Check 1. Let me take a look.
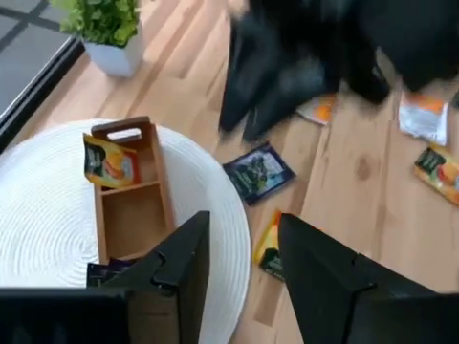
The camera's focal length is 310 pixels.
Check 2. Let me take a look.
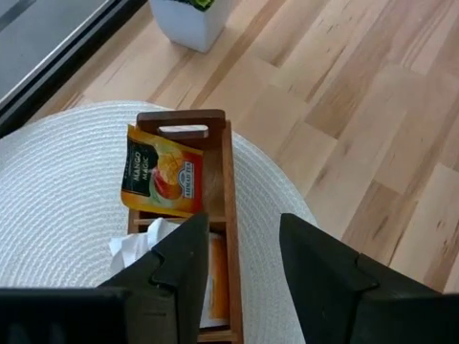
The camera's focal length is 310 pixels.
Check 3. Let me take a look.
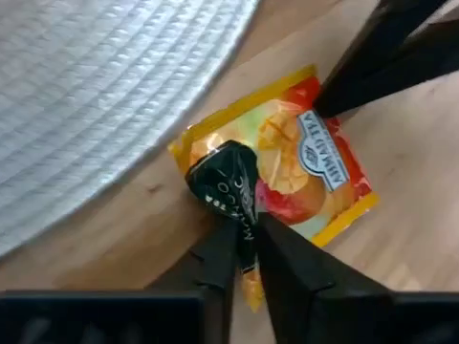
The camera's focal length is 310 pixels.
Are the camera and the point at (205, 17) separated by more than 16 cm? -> no
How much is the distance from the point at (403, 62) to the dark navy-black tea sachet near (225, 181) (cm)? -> around 7.5 cm
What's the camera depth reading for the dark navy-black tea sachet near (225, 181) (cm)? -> around 10.3 cm
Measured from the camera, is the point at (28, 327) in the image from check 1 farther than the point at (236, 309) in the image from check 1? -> no
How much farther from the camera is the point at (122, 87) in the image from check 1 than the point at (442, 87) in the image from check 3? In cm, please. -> 32.9 cm
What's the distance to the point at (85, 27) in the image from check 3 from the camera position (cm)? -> around 9.7 cm
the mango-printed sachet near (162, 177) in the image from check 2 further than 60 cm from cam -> no
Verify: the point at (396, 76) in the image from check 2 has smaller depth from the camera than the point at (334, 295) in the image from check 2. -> no
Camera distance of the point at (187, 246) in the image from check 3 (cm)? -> around 10.6 cm
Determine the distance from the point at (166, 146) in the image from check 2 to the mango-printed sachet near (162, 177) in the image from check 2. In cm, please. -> around 2.9 cm
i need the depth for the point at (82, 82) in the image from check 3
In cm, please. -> around 9.5 cm
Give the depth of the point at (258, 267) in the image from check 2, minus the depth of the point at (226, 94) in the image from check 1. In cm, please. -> 4.3 cm
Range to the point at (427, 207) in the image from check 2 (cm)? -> around 28.3 cm
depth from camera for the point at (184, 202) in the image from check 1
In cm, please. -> around 39.0 cm
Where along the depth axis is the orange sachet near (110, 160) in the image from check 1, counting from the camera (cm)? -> around 36.9 cm
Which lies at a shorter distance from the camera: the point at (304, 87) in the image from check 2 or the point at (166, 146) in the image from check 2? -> the point at (166, 146) in the image from check 2
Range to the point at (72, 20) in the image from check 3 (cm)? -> around 9.5 cm
